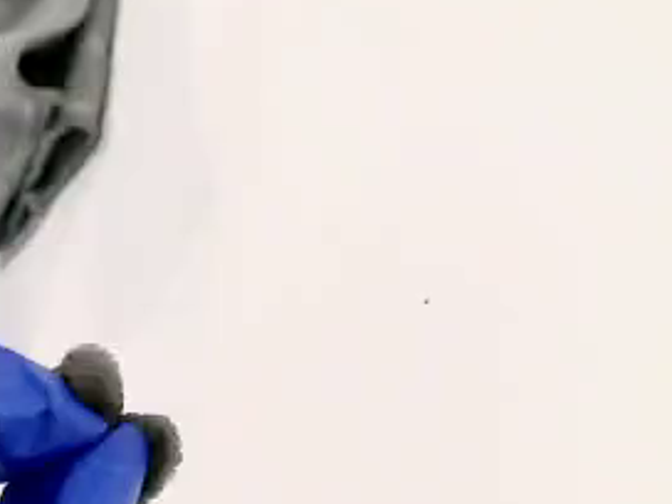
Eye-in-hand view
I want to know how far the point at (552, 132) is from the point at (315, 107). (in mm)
They're about 74 mm apart.
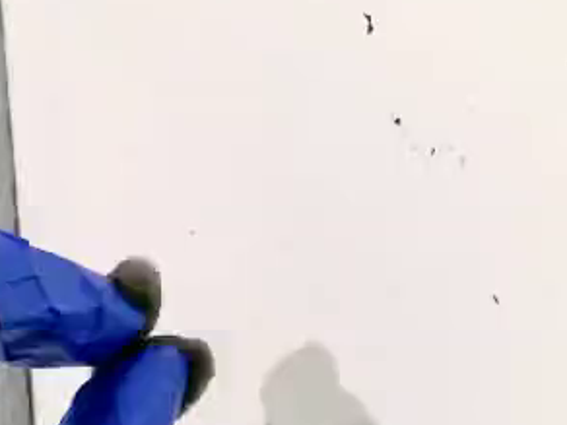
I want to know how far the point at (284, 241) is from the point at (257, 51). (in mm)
They're about 44 mm apart.
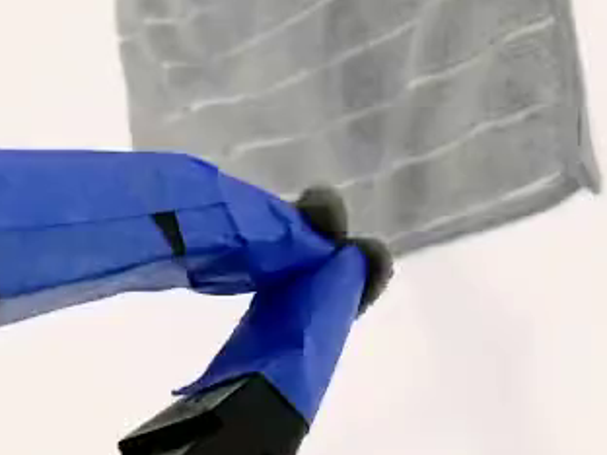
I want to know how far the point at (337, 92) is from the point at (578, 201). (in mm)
They're about 123 mm apart.
